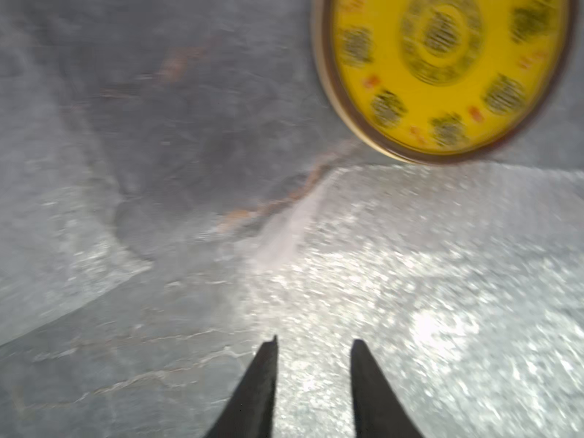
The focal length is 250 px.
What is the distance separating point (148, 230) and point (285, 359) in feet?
0.465

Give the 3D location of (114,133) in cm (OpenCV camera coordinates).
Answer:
(-12.0, -5.4, 17.2)

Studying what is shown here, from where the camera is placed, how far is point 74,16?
161mm

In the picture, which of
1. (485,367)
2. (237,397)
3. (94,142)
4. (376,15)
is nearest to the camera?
(237,397)

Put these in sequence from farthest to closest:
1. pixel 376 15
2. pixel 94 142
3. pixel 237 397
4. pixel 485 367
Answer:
pixel 485 367 > pixel 94 142 > pixel 376 15 > pixel 237 397

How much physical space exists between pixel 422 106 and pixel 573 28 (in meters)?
0.098

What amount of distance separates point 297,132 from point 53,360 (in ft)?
0.802

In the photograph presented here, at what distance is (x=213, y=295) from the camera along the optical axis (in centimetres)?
19.2

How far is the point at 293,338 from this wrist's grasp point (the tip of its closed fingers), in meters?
0.111

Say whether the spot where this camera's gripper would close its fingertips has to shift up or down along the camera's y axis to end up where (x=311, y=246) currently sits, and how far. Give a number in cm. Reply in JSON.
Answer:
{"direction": "up", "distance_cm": 3.0}

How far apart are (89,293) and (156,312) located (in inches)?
1.91

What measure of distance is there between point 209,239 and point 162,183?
0.161ft

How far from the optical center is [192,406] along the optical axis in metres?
0.207

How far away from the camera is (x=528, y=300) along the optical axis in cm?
19.8

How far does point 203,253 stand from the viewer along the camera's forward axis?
18.7 centimetres

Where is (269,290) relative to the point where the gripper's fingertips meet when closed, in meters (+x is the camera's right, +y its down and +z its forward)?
(-0.022, 0.002, 0.096)

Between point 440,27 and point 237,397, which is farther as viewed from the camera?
point 440,27

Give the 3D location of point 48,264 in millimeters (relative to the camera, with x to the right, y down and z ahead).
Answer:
(-173, 30, 184)

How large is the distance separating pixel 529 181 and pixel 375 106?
0.141m

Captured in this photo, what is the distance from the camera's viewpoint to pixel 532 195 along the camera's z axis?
183 mm

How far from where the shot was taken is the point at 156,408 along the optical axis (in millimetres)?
206

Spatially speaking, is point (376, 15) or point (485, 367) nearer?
point (376, 15)

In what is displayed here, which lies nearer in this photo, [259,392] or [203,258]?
[259,392]

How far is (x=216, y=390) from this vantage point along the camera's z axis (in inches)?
8.07

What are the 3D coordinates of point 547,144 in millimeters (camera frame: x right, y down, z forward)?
(197, -54, 177)

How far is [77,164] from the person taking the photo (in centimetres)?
17.5

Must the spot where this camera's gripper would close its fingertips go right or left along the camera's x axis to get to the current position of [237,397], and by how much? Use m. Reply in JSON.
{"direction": "left", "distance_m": 0.020}
